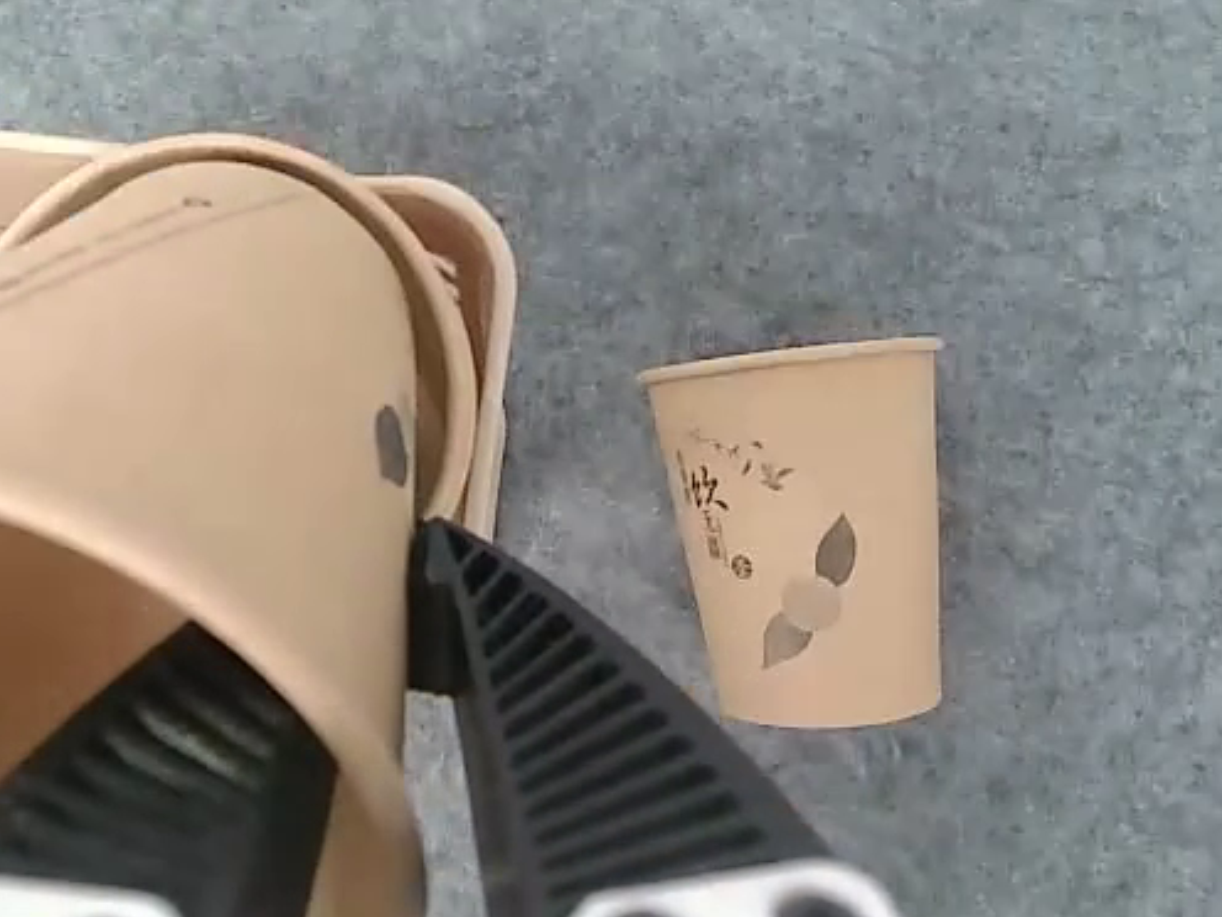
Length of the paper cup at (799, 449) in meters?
0.085

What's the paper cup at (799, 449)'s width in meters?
0.058

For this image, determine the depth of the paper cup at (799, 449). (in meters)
0.254

